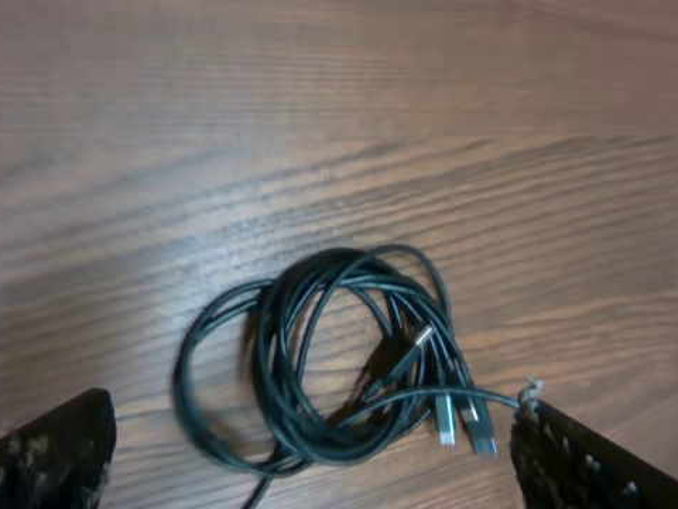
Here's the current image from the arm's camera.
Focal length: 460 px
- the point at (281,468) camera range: 23 cm
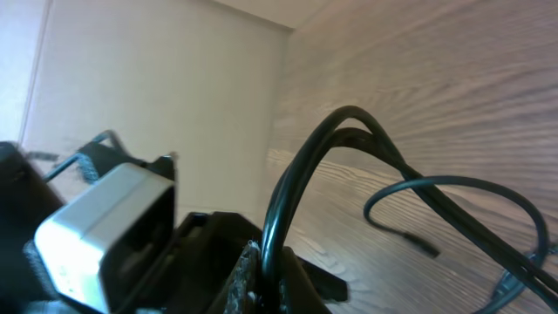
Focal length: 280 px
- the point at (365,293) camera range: 40 cm
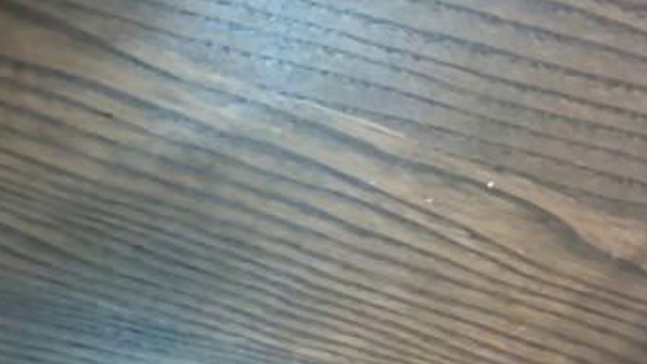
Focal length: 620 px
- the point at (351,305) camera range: 19 cm
